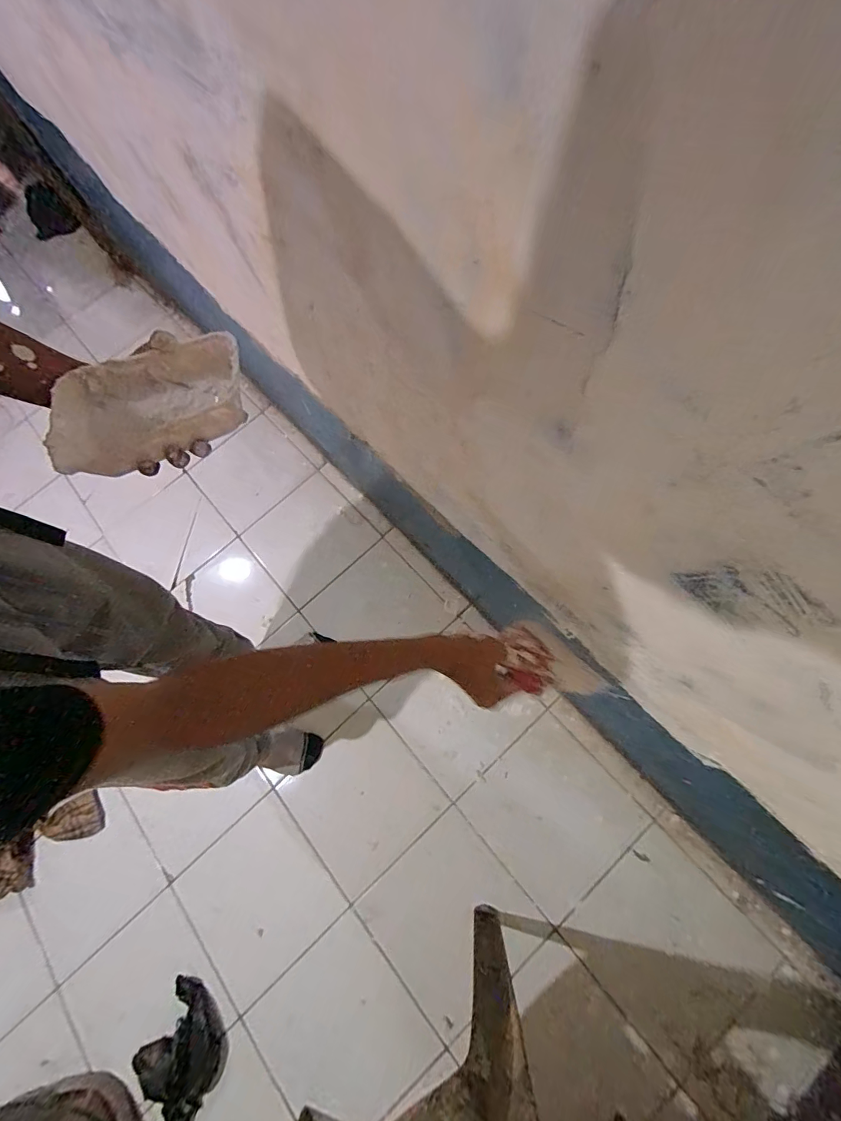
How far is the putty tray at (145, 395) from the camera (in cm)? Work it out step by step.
Edge pixels: (44, 444), (240, 373)
Actual span ~ 19.6 cm
Span in the image = sqrt((240 - 44)**2 + (444 - 373)**2) = 208 px
Focal length ~ 440 px
Distance = focal length * actual span / span in the image = 440 * 19.6 / 208 = 41.5 cm
